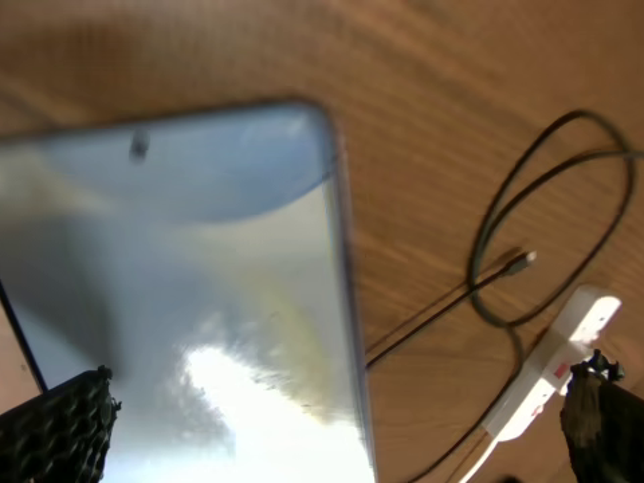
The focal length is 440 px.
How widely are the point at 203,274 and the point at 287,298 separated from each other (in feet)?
0.194

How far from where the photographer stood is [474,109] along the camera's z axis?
0.866ft

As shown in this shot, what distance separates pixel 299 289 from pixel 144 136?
0.129m

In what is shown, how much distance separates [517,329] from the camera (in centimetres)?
43.5

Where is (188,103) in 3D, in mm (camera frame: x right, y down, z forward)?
(-58, -60, 189)

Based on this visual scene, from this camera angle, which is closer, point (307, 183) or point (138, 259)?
point (138, 259)

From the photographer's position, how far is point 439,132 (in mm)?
260

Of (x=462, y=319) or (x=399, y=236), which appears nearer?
(x=399, y=236)

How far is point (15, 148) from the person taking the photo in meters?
0.169

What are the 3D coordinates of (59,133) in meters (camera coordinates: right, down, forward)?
(-0.105, -0.043, 0.173)

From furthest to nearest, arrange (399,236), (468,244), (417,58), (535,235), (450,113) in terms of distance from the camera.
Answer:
(535,235)
(468,244)
(399,236)
(450,113)
(417,58)

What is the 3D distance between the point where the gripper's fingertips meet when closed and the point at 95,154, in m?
0.146

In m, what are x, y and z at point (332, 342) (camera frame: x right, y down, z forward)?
(0.007, 0.072, 0.310)

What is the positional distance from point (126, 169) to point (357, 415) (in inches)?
11.22

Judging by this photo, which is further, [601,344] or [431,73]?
[601,344]

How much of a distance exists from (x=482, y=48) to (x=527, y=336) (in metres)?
0.320

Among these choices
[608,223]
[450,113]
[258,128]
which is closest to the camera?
[258,128]

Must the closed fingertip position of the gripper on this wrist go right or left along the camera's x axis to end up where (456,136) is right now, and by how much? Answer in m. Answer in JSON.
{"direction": "right", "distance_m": 0.084}

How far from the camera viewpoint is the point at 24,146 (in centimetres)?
17.0

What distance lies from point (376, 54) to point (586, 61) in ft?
0.546

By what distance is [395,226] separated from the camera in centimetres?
28.4

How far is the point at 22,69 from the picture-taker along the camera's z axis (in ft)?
0.517

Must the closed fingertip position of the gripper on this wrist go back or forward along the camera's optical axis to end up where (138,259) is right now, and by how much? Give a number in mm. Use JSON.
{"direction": "forward", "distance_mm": 116}

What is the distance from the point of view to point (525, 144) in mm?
300

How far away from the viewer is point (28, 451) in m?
0.069

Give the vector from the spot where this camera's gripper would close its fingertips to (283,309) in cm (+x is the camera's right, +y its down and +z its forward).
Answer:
(-2.3, 0.8, 17.6)

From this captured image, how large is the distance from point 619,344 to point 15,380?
2.228 feet
